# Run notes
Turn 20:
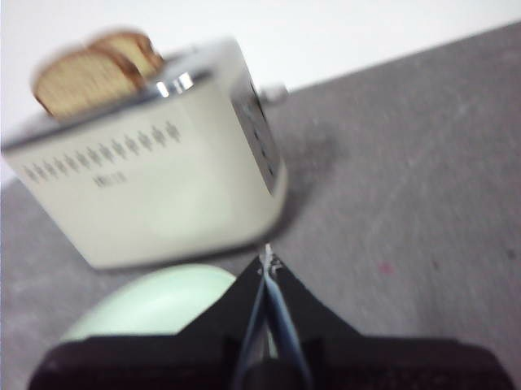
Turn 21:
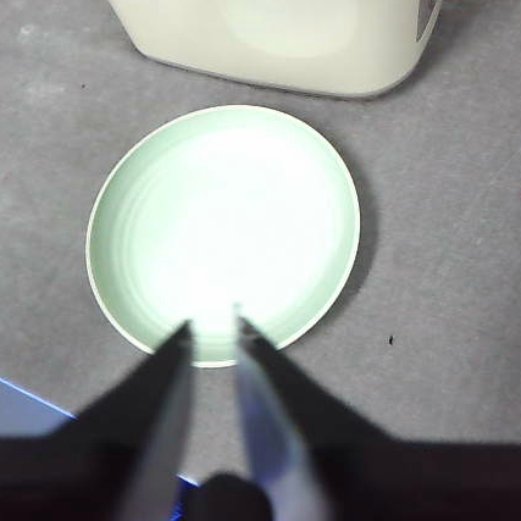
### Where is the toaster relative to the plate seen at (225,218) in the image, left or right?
Right.

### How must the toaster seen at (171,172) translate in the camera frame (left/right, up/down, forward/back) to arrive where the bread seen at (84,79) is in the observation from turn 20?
Left 0.066 m, up 0.076 m, back 0.021 m.

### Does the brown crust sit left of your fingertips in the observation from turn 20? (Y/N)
Y.

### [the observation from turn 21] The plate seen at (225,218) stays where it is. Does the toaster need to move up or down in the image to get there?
Down.

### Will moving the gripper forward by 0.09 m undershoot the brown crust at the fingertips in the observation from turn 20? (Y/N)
Y.

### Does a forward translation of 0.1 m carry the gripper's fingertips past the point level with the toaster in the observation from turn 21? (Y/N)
N.

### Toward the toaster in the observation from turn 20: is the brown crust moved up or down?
Down.

